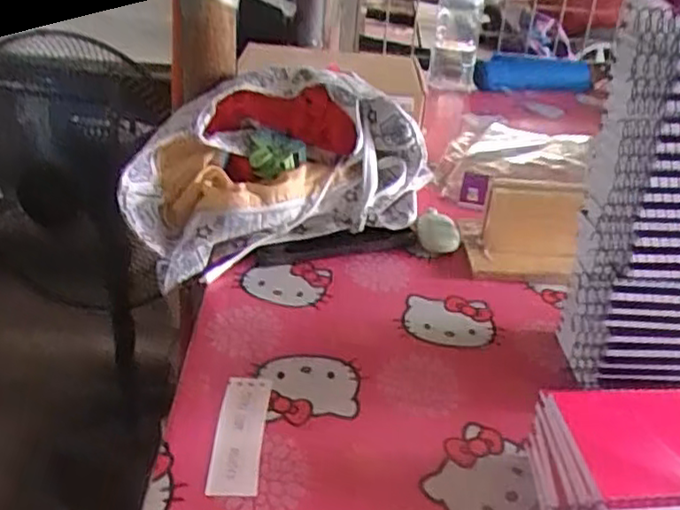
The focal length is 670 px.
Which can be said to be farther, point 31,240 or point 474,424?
point 31,240

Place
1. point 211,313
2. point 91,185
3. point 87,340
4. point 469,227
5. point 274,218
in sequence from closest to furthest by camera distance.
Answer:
point 211,313
point 274,218
point 469,227
point 91,185
point 87,340

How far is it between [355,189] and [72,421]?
105.8cm

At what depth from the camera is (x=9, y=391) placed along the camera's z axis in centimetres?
151.1

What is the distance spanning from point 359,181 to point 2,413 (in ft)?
3.874

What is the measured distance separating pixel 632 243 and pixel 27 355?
4.865 ft

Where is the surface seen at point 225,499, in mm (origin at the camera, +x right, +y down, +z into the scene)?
(-71, 151, 413)

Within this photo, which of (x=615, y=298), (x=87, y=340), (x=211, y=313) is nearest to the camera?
(x=615, y=298)

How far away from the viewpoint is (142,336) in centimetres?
164.4

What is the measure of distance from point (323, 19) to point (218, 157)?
0.723m

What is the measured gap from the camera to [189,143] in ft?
2.110

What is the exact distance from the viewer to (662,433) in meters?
0.379

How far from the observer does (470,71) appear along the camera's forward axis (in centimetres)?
117.5

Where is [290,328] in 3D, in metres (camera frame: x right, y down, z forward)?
(-0.042, 0.062, 0.567)

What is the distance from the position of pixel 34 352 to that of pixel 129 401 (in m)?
0.307

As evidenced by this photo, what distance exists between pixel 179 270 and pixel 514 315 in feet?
1.002

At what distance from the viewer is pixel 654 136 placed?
0.387 meters

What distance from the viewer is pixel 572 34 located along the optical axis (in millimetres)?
1477

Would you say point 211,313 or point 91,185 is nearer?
point 211,313

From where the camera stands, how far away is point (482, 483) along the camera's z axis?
432 mm

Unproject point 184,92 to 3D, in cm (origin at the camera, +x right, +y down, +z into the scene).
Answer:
(-17.5, -18.3, 75.3)

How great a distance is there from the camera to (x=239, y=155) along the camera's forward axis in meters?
0.675

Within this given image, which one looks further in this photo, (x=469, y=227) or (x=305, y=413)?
(x=469, y=227)
